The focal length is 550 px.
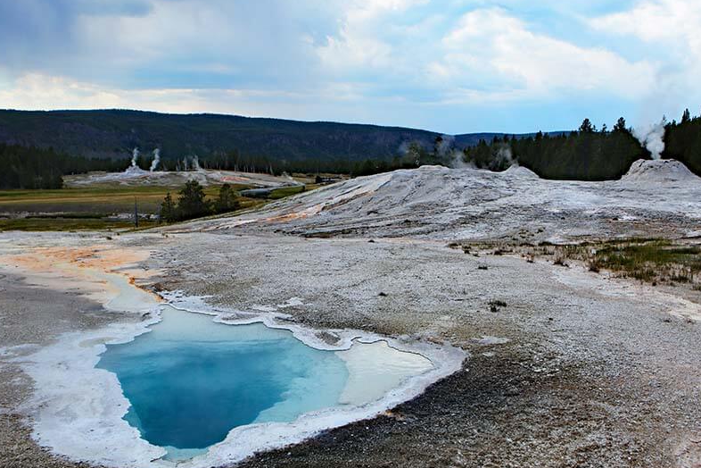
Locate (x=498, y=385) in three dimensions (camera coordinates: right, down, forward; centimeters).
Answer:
(248, 254, 924)

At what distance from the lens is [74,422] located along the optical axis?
26.3 feet

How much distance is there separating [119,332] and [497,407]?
8.91 metres

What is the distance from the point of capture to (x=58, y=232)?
38785 mm

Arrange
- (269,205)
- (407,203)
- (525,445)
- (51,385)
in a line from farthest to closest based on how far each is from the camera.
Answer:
(269,205) > (407,203) > (51,385) > (525,445)

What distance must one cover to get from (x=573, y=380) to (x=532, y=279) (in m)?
8.74

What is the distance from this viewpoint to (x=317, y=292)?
16.4 metres

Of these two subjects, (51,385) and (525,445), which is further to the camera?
(51,385)

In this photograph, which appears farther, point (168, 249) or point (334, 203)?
point (334, 203)

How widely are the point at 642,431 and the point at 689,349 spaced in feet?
13.7

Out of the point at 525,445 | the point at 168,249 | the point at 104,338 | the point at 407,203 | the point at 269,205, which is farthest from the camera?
the point at 269,205

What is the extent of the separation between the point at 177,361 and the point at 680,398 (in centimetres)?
913

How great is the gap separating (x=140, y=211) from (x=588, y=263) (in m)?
60.7

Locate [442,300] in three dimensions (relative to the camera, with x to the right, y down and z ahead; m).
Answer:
(2.55, 1.84, 15.17)

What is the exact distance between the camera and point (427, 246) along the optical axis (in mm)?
27306

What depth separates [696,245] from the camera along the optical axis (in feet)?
80.2

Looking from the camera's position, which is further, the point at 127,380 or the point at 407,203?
the point at 407,203

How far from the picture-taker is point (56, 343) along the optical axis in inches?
463

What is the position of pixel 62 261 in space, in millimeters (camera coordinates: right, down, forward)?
(-12776, 1209, 24080)

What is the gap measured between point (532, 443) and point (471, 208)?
2944cm

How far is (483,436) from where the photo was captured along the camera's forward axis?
294 inches

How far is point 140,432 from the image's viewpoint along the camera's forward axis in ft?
25.9

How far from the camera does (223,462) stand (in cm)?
684
